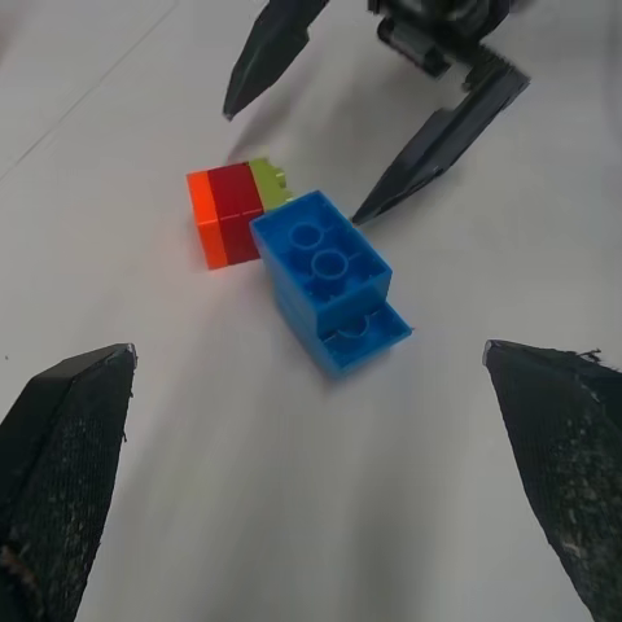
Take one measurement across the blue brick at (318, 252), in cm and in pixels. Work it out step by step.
Actual size ~ 4.8 cm
Edges: (292, 202), (353, 316)
Size in pixels = sqrt((353 - 292)**2 + (316 - 202)**2) = 129 px
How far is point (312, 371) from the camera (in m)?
0.196
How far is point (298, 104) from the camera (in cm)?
27.9
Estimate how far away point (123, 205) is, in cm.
25.2
